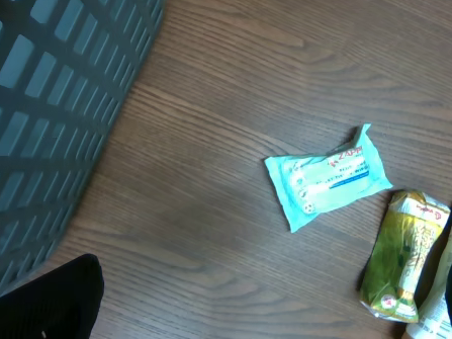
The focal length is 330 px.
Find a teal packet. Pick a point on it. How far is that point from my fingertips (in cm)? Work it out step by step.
Where the fingertips would meet: pixel (266, 274), depth ≈ 9.5 cm
Teal packet: pixel (321, 182), depth ≈ 34.8 cm
Forward = object depth − fingertip depth = 34.8 − 9.5 = 25.3 cm
Right of the fingertips ≈ 5.5 cm
Down from the fingertips ≈ -0.8 cm
Straight-line distance = √(forward² + right² + down²) = √(25.3² + 5.5² + (-0.8)²) = 25.9 cm
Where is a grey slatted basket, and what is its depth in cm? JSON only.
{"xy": [51, 34], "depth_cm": 17.7}
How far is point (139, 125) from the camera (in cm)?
36.4
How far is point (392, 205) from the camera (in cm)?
36.9
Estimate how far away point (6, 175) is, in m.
0.19
